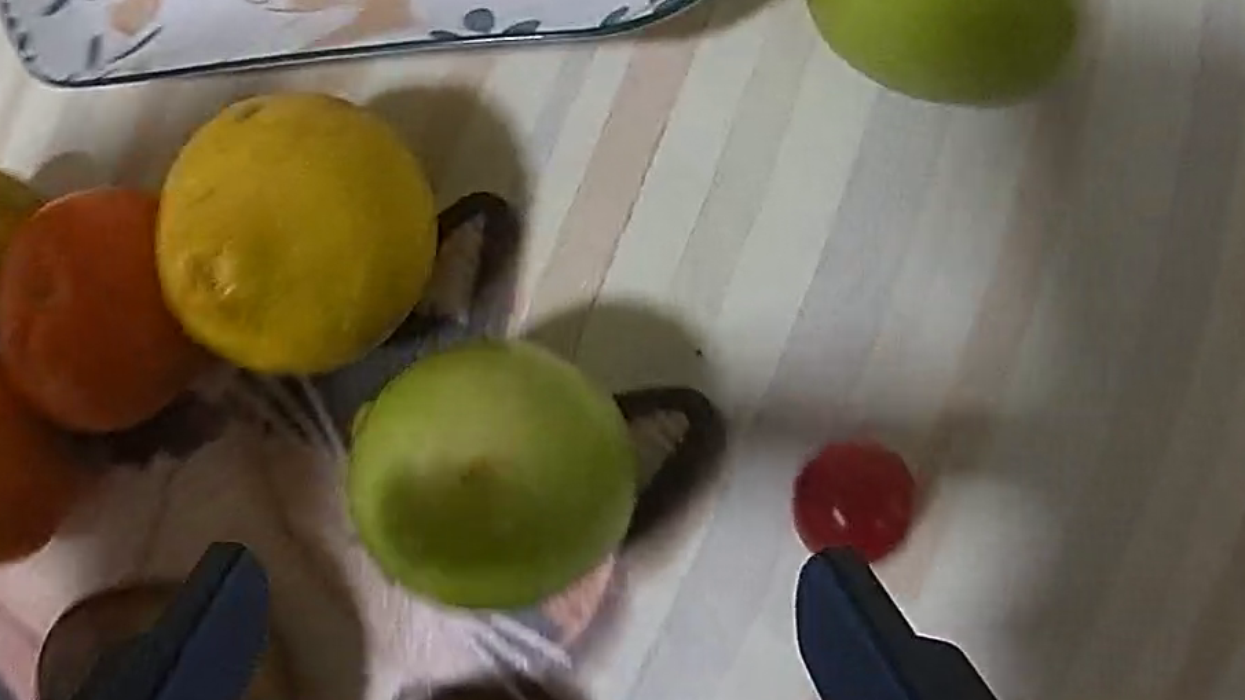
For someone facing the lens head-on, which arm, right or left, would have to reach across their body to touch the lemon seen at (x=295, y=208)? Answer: Left
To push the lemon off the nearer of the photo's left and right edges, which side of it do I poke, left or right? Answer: Right
